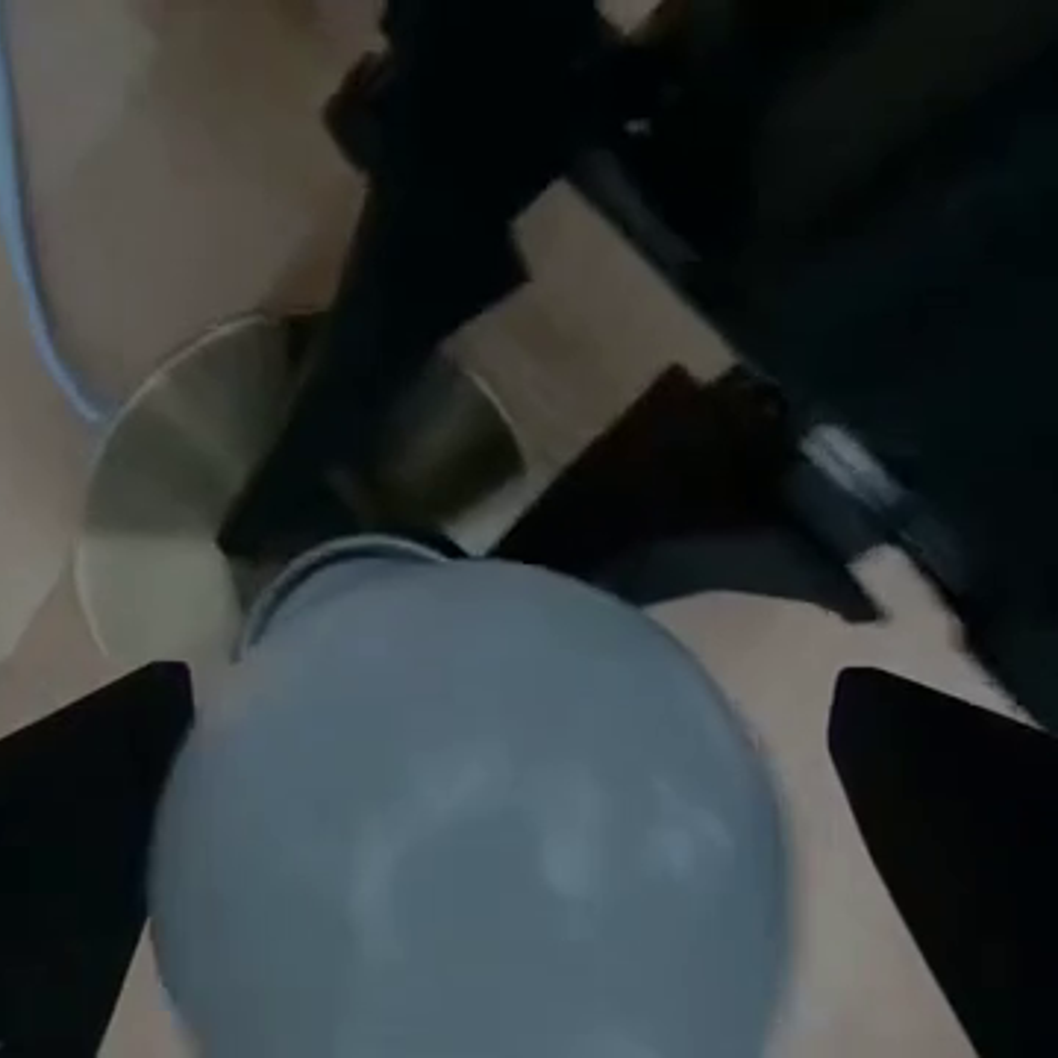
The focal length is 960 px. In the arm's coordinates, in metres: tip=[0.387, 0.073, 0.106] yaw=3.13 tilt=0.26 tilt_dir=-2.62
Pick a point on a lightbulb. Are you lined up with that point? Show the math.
Lightbulb: pixel (465, 794)
Where the gripper would land: (502, 698)
Offset right in the picture ≈ -0.014 m
Offset up in the picture ≈ 0.006 m, ignoring height (the point only appears below the landing spot because of the viewpoint)
Picture right, in the arm's axes = (cos(yaw), sin(yaw)) = (cos(3.13), sin(3.13)) = (-1.000, 0.012)
Picture up, in the arm's axes = (-sin(yaw), cos(yaw)) = (-0.012, -1.000)
Move = offset right × picture right + offset up × picture up = -0.014 × (-1.000, 0.012) + 0.006 × (-0.012, -1.000) = (0.014, -0.006) m
New position = tip + move = (0.387, 0.073) + (0.014, -0.006) = (0.401, 0.067) m
Length of the move = √(0.014² + (-0.006)²) = 0.015 m
Lined up (within 0.02 m)? 0.015 < 0.02, so yes
